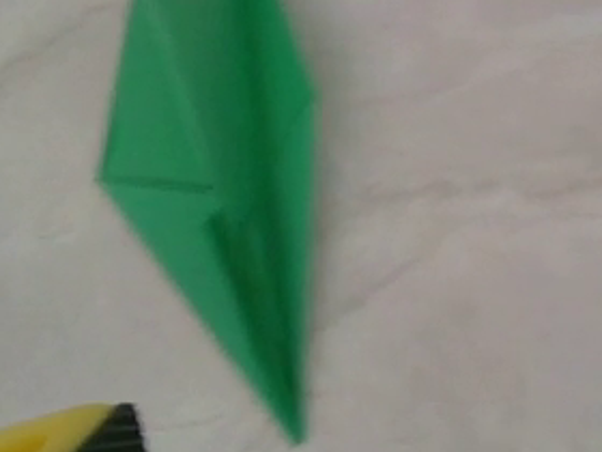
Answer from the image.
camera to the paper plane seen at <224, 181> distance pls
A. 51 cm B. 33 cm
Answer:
B.
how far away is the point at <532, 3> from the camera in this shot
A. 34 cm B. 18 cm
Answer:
A.
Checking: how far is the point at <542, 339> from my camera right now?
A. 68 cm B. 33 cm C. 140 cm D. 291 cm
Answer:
B.
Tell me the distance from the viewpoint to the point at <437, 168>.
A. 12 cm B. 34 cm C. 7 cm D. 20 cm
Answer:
B.
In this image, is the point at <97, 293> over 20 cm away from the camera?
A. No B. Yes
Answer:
B.
